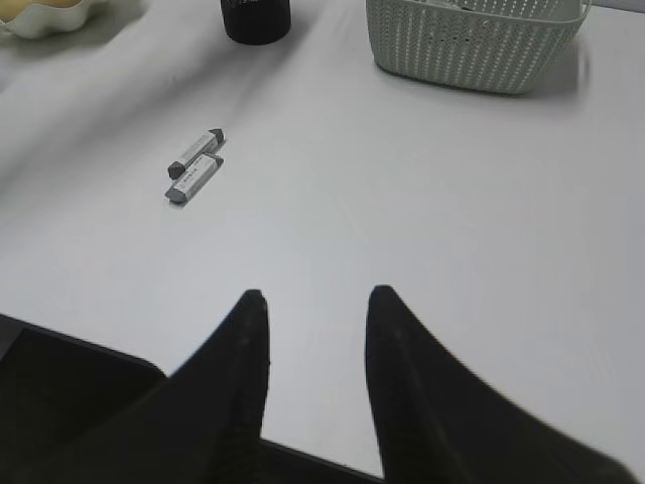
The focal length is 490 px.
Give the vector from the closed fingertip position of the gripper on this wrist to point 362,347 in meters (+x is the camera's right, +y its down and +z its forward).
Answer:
(0.027, 0.057, 0.209)

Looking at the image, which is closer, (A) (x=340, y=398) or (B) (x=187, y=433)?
(B) (x=187, y=433)

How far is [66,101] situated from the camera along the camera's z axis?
1.548ft

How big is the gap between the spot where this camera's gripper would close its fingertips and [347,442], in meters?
0.205

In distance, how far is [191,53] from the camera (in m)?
0.518

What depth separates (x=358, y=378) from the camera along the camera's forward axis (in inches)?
12.52

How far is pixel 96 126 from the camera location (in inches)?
17.80

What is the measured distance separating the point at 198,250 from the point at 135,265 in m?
0.046

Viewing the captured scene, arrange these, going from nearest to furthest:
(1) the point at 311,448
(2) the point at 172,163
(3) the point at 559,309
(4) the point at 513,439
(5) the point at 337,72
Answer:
(4) the point at 513,439
(1) the point at 311,448
(3) the point at 559,309
(2) the point at 172,163
(5) the point at 337,72

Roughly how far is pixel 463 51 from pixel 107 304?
36.1cm

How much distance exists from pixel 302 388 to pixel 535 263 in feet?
0.632

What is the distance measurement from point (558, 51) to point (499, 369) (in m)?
0.278

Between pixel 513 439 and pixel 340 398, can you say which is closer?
pixel 513 439

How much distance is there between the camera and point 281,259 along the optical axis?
36.9cm

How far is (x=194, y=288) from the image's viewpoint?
35.5cm

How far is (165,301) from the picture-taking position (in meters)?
0.350

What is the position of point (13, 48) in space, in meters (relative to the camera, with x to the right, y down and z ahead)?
(-0.323, -0.181, 0.518)

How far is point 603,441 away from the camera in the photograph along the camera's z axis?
0.296m

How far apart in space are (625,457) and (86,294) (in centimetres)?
36.1

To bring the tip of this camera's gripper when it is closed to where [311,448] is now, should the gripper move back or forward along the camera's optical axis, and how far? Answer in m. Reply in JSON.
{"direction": "forward", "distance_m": 0.174}

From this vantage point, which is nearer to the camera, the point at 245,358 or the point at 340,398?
the point at 245,358

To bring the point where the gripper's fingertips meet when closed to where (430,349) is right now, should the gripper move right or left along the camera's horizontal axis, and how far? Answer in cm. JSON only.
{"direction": "right", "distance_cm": 2.0}

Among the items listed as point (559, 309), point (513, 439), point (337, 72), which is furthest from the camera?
point (337, 72)

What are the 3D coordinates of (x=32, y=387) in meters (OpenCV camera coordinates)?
(-0.186, 0.105, 0.319)

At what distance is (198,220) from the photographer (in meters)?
0.391

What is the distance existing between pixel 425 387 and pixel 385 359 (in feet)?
0.066

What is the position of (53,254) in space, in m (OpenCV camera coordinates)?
(-0.203, 0.024, 0.373)
